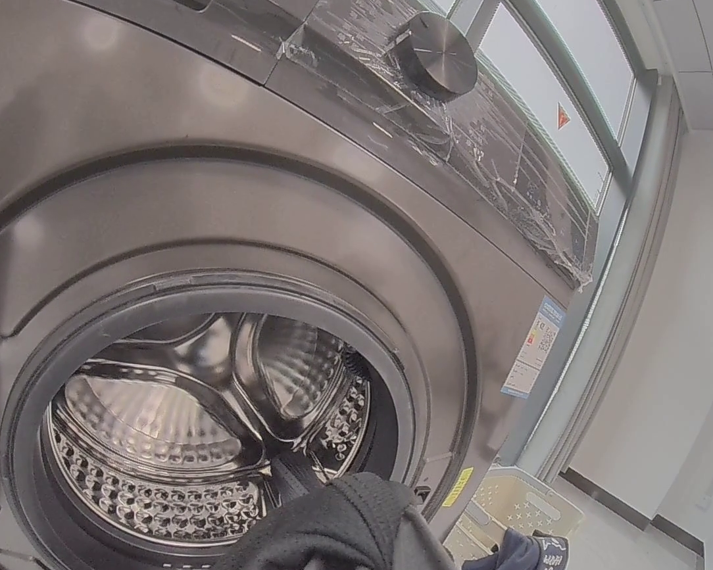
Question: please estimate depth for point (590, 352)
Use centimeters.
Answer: About 173.2 cm

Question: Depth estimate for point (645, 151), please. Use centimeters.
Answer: About 180.0 cm

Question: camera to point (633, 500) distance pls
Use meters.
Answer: About 1.455 m

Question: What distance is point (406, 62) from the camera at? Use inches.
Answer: About 7.4 in

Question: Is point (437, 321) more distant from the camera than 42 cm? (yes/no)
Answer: No

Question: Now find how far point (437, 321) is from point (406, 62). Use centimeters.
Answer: About 18.7 cm

